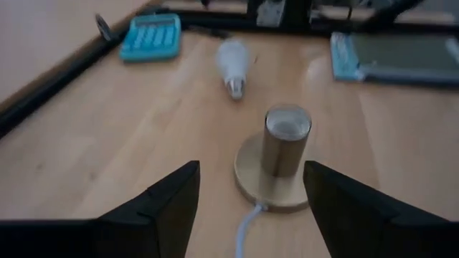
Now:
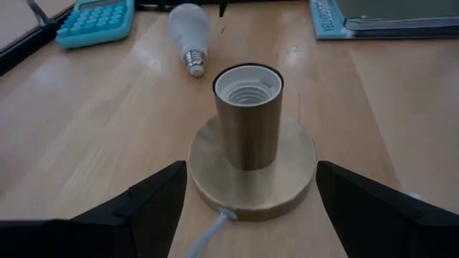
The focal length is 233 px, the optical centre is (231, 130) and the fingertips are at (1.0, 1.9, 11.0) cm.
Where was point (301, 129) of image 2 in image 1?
[315, 149]
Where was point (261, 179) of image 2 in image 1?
[285, 184]
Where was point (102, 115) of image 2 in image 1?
[161, 123]
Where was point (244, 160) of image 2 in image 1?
[275, 170]
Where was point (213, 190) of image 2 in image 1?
[251, 188]
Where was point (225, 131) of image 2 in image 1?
[265, 149]
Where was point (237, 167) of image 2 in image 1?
[269, 173]
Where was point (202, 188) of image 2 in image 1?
[244, 186]
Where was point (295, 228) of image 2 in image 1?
[307, 222]
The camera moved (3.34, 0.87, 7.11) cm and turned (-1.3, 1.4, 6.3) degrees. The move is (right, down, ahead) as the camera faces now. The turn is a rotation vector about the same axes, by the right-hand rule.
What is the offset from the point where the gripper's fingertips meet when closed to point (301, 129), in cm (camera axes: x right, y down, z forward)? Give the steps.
Match in image 1: (315, 149)
Lens distortion: small
Without the rotation = (315, 149) rotated by (1.3, -1.4, -6.3) degrees = (310, 135)
Disparity in x = 310 − 301 = 9 px, too small to triangulate
Depth ≈ 20.2 cm
Right of the camera = (x − centre x) × depth ÷ focal length = (301 − 231) × 20.2 ÷ 233 = 6.1 cm
Down from the camera = (y − centre y) × depth ÷ focal length = (129 − 130) × 20.2 ÷ 233 = -0.1 cm
From the fingertips = (right, down, depth) − fingertips = (6.1, -0.1, 20.2) − (1.0, 1.9, 11.0) = (5.1, -2.0, 9.2) cm
If I closed now, would that point be between the fingertips? no
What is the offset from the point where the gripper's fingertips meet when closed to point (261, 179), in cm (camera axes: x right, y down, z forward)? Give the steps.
Match in image 1: (285, 184)
Lens distortion: small
Without the rotation = (285, 184) rotated by (1.3, -1.4, -6.3) degrees = (284, 172)
Disparity in x = 284 − 261 = 23 px
Pixels from centre = 284 − 231 = 53 px
Depth = (focal length × move right − pixels from centre × move ahead) ÷ disparity = (233 × 3.34 − 53 × 7.11) ÷ 23 = (778.22 − 376.83) ÷ 23 = 401.39 ÷ 23 = 17.5 cm
Right of the camera = (x − centre x) × depth ÷ focal length = (261 − 231) × 17.5 ÷ 233 = 2.3 cm
Down from the camera = (y − centre y) × depth ÷ focal length = (179 − 130) × 17.5 ÷ 233 = 3.7 cm
From the fingertips = (right, down, depth) − fingertips = (2.3, 3.7, 17.5) − (1.0, 1.9, 11.0) = (1.3, 1.8, 6.5) cm
If I closed now, would that point be between the fingertips? no
